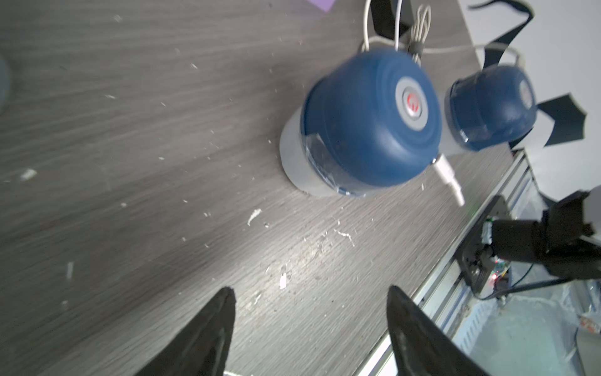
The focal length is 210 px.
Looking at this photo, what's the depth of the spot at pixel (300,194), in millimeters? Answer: Somewhere near 206 millimeters.
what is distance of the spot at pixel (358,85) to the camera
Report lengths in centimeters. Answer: Approximately 11.3 centimeters.
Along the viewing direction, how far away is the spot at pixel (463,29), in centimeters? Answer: I'd estimate 46.4 centimeters.
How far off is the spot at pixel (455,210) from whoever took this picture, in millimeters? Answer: That's 339 millimeters.
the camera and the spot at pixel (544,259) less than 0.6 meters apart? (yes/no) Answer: Yes
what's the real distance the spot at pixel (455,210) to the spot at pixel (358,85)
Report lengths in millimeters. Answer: It comes to 325 millimeters.
